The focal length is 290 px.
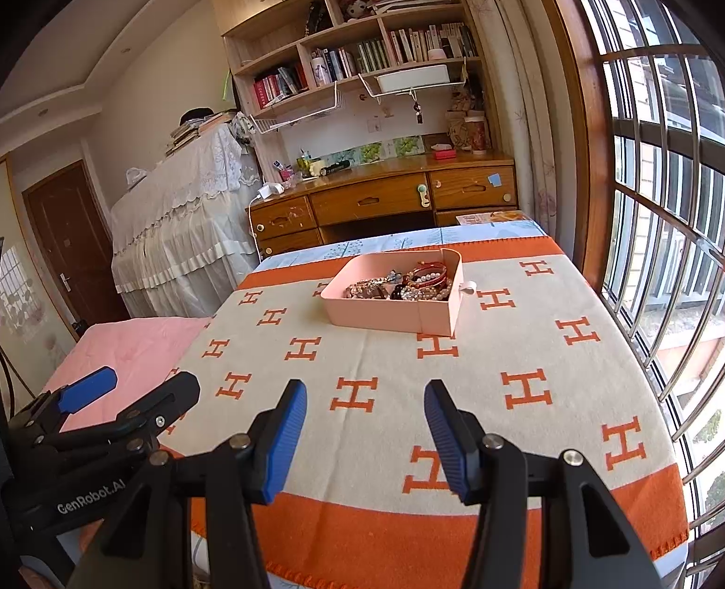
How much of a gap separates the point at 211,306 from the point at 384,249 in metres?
1.324

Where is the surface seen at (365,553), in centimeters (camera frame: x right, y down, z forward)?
(0.2, 18.6, 14.3)

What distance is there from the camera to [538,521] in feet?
0.410

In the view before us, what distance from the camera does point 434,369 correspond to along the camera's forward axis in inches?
11.15

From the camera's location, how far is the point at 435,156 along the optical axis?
1072 mm

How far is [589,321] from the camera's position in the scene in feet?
0.867

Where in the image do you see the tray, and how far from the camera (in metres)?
[388,316], 0.342 metres

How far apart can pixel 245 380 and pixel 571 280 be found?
47.8 centimetres

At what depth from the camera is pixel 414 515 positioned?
0.163m

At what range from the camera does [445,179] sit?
0.972 m

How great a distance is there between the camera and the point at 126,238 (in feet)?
5.122

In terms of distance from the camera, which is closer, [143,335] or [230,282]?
[143,335]

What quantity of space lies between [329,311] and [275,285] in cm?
22.1

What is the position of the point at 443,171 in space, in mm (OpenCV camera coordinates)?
(297, -455, 958)

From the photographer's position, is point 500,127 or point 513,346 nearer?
point 513,346

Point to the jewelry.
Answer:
[416,283]

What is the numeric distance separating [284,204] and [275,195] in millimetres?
110

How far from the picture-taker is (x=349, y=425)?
0.251 metres

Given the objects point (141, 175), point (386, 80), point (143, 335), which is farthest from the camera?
point (141, 175)
